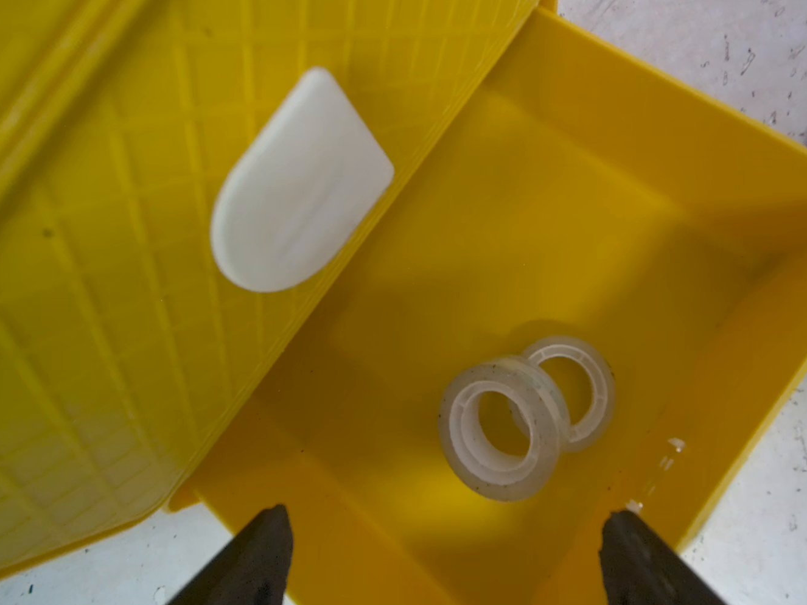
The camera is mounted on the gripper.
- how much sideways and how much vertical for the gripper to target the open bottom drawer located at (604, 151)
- Shift 0.064 m to the right and 0.063 m up.
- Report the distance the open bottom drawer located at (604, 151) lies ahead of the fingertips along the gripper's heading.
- About 0.118 m along the axis.
